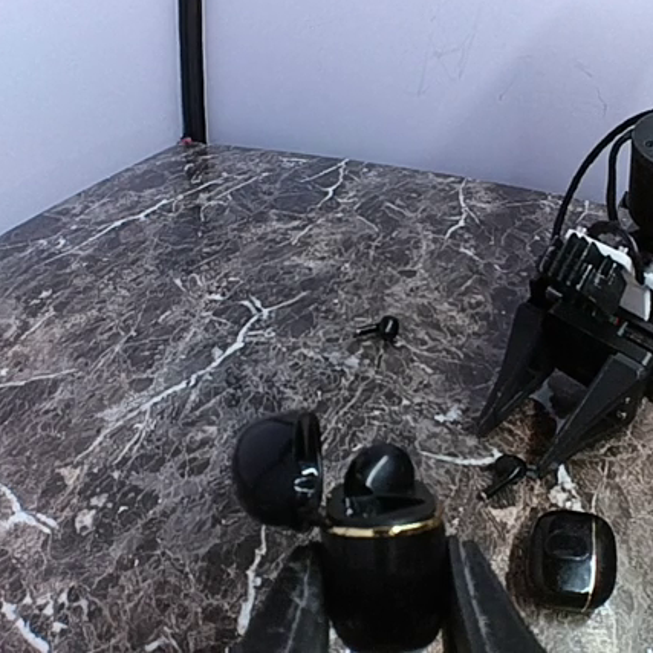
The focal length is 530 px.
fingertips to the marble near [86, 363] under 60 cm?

yes

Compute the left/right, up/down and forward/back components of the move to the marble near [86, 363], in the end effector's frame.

21.1 cm left / 9.9 cm down / 22.2 cm forward

